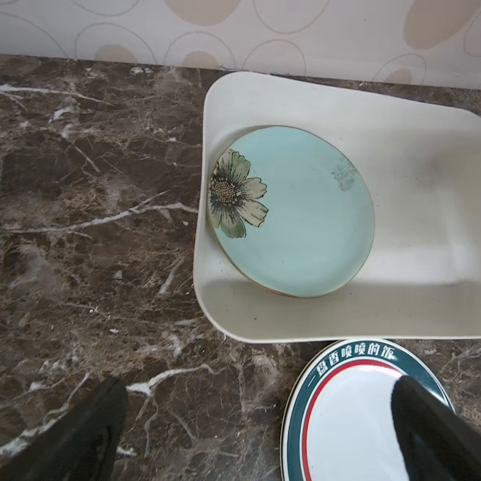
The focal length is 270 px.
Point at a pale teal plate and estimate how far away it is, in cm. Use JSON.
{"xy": [289, 197], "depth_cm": 32.4}
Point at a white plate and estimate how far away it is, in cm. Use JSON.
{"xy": [340, 441], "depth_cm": 25.3}
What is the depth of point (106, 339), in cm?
25.1
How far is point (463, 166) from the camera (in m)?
0.377
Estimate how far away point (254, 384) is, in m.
0.263
